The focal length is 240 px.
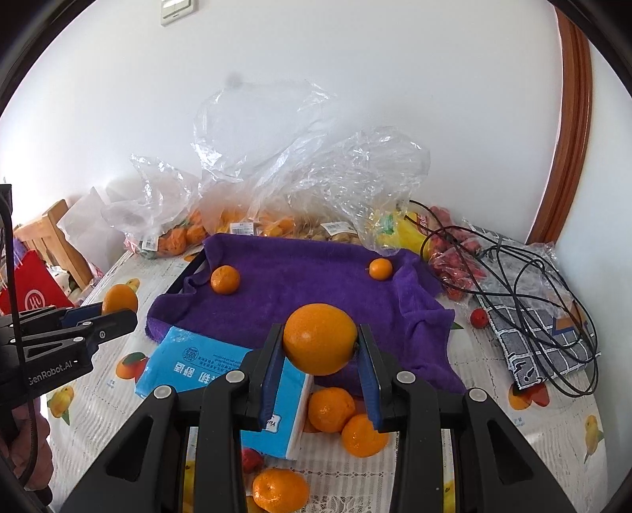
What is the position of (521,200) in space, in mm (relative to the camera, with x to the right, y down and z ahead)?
(464, -136, 395)

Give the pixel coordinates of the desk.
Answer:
(448, 455)

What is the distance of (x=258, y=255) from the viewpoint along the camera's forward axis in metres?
0.40

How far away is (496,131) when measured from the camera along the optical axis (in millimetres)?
329

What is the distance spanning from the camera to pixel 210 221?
40.7 centimetres

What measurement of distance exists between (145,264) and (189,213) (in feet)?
0.64

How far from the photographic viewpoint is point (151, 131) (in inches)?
16.13

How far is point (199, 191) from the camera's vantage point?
285mm

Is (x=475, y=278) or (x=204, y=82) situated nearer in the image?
(x=475, y=278)

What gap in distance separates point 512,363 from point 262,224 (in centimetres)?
42.2

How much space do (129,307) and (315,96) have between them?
338mm

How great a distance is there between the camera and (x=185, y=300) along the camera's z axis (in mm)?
301

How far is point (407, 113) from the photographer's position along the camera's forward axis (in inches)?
13.98

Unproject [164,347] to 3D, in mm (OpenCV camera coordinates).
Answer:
(-149, 86, 192)

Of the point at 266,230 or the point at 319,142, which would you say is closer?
the point at 319,142

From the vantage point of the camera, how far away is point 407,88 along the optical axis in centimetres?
32.7

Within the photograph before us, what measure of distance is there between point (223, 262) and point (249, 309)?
12.0 centimetres

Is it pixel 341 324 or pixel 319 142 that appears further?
pixel 319 142
